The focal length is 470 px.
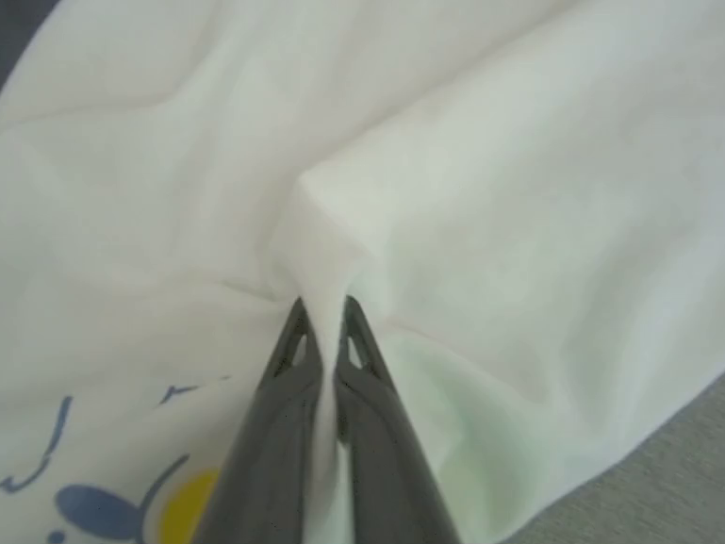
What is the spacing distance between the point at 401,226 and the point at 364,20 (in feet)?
0.21

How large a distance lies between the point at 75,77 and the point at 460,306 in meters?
0.12

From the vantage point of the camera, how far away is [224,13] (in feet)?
0.42

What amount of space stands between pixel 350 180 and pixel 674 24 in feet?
0.37

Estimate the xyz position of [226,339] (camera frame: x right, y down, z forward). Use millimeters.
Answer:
(-35, 17, 116)

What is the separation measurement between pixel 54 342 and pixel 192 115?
7.1cm

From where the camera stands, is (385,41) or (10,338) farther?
(385,41)

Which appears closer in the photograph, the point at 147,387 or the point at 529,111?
the point at 147,387

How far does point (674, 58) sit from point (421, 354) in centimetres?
11.9

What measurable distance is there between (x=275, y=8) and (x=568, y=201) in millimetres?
100

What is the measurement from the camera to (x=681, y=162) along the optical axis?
5.57 inches

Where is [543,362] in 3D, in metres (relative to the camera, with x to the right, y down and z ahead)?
(0.046, 0.023, 0.127)

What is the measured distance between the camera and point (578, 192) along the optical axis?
0.449ft

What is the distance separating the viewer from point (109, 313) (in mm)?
115

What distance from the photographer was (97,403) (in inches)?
4.42

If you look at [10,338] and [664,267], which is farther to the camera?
[664,267]

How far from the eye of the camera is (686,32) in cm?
14.7

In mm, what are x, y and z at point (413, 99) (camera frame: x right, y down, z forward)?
(14, -49, 134)

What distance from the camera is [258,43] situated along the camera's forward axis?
13.0 cm

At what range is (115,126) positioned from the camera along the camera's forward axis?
0.12 meters

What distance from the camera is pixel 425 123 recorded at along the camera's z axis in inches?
4.99
